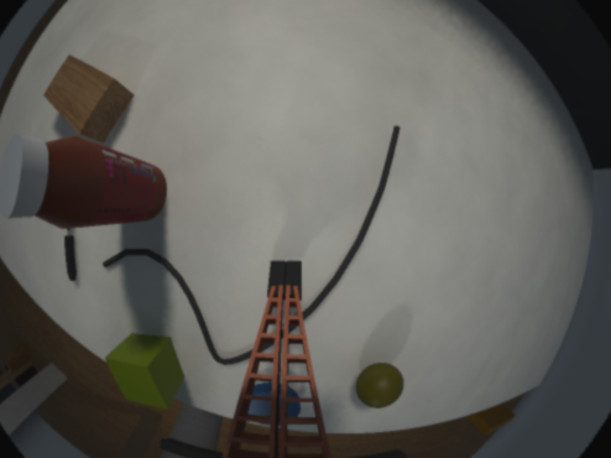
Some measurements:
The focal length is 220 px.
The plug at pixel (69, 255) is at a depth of 113 mm.
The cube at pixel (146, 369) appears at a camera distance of 97 mm.
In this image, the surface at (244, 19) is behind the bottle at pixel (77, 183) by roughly 74 mm.
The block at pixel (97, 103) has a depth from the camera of 89 mm.
